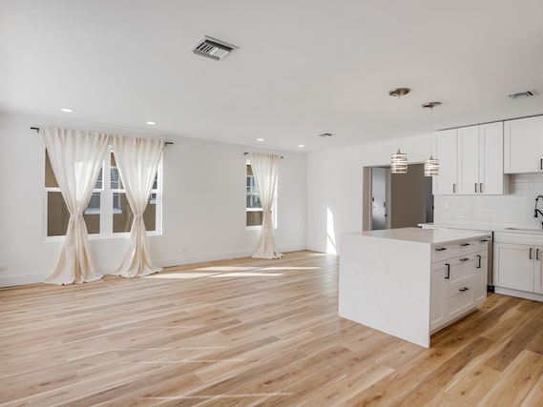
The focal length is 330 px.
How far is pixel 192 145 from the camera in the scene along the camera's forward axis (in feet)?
20.8

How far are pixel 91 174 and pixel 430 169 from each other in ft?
16.1

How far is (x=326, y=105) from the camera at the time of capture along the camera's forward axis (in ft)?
13.7

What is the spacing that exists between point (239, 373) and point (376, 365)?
3.57 feet

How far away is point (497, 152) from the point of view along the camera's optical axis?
16.2ft

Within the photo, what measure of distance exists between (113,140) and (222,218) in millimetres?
2579

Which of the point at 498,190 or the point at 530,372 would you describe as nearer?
the point at 530,372

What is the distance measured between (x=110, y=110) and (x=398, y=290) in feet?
13.8

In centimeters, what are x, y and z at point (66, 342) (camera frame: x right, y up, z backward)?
(-187, -127, -290)

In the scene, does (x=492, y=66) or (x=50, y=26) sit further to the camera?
(x=492, y=66)

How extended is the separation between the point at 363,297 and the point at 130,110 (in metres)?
3.79

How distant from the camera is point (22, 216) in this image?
463 cm

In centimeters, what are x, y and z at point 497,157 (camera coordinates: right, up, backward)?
(335, 68, -495)

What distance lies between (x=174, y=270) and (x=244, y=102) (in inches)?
131

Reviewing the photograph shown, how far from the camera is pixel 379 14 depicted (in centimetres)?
218

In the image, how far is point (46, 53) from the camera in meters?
2.69

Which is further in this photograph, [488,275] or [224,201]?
[224,201]

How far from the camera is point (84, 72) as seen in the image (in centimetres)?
309

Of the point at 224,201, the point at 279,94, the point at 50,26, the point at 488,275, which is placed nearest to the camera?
the point at 50,26

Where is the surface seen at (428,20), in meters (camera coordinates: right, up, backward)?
(1.06, 1.24, -2.25)

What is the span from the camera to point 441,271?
3.08 metres

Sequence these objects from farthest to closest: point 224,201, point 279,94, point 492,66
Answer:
point 224,201 > point 279,94 > point 492,66

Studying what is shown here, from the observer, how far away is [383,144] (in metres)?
6.64
